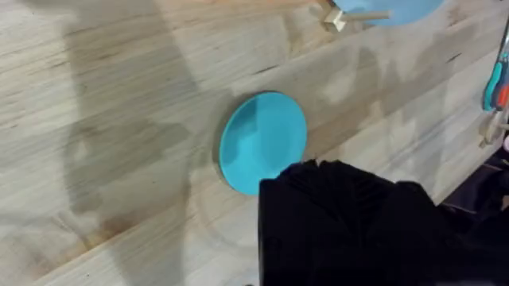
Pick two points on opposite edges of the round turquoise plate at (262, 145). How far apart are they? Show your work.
Physical size ≈ 11.2 cm
Edge pixels: (222, 171), (300, 108)
Size in the image = sqrt((300 - 222)^2 + (171 - 108)^2) = 100 px
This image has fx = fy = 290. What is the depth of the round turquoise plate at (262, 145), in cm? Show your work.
Distance from the camera = focal length * physical size / size in the image = 290 * 11.2 / 100 = 32.5 cm
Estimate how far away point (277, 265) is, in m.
0.117
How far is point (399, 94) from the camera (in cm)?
44.4
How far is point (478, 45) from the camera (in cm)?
54.6
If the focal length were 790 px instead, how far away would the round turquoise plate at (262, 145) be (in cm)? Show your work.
Distance from the camera = focal length * physical size / size in the image = 790 * 11.2 / 100 = 88.5 cm
